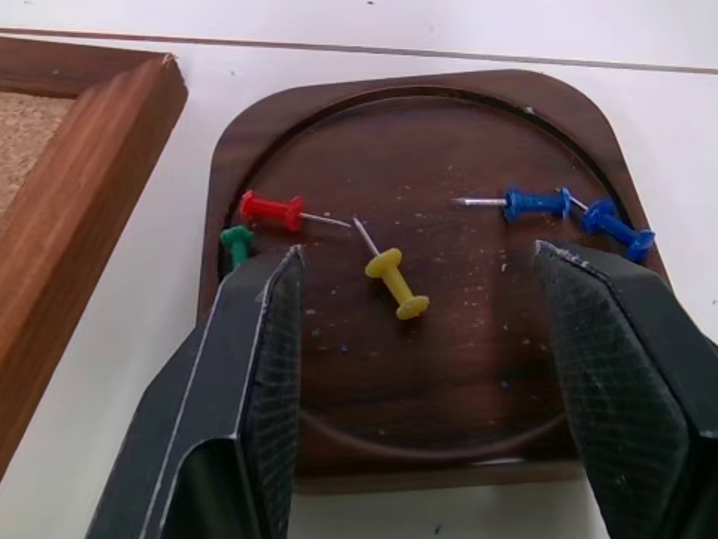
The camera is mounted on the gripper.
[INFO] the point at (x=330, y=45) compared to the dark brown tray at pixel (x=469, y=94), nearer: the dark brown tray at pixel (x=469, y=94)
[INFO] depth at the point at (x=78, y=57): 6 in
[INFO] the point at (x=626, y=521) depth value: 3 in
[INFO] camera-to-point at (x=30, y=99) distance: 6 in
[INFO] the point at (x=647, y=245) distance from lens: 5 in
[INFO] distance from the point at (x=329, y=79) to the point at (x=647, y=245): 4 in
